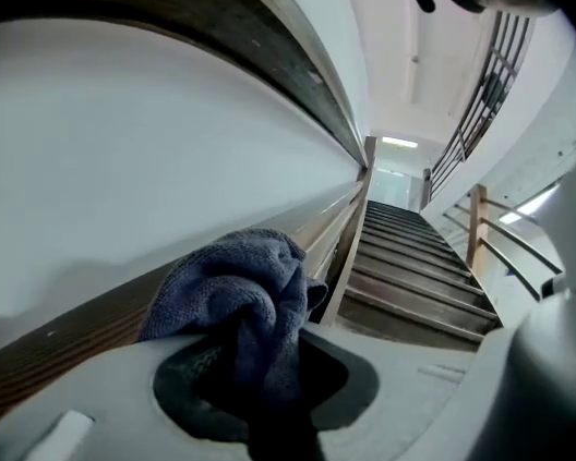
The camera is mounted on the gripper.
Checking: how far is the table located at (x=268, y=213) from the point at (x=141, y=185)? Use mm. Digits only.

no table in this image

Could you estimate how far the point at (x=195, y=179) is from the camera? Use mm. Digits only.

136

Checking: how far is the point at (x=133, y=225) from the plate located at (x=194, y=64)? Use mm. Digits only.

not in this picture

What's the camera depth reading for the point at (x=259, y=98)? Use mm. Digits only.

178

